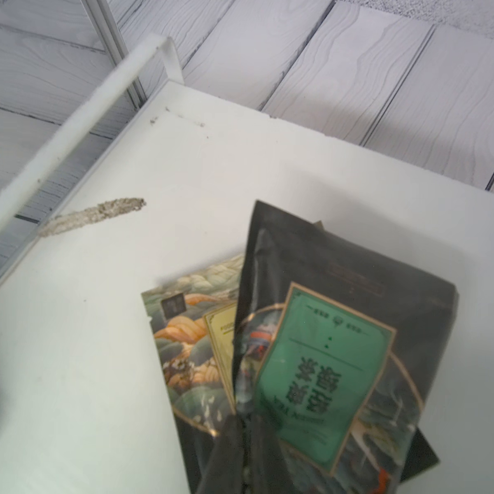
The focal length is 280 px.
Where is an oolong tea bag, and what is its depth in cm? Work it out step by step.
Position in the image: (343, 318)
Endpoints: (235, 331), (426, 396)
Span in pixels = √((426 - 235)² + (396 - 331)²) = 202 px
True span ≈ 7.3 cm
Depth = focal length × true span / span in pixels = 280 × 7.3 / 202 = 10.1 cm
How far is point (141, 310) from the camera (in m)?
0.118
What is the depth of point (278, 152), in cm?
14.7
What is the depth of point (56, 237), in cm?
13.3
